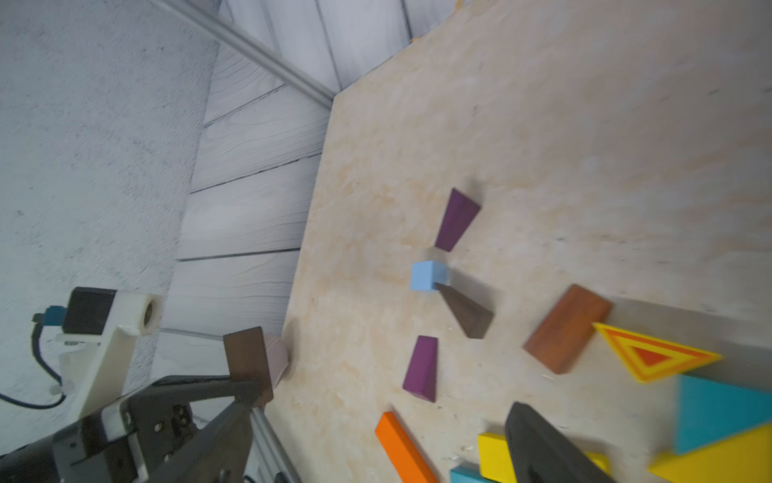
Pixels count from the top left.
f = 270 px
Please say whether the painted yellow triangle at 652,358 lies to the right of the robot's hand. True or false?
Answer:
True
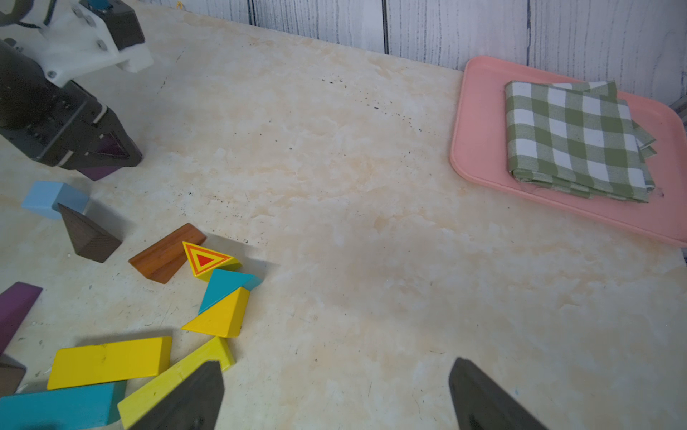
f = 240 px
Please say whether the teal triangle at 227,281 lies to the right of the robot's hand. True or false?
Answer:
False
